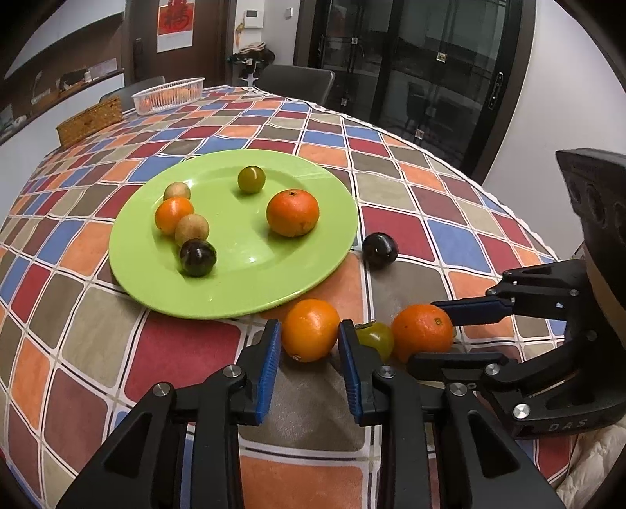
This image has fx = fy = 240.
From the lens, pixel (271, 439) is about 10 cm away.
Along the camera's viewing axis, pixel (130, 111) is 59 cm out.
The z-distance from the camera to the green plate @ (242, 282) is 15 cm.
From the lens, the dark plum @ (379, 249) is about 17 cm away.
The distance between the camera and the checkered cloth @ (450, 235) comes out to 23 cm.
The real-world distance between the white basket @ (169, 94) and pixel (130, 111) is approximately 30 cm.
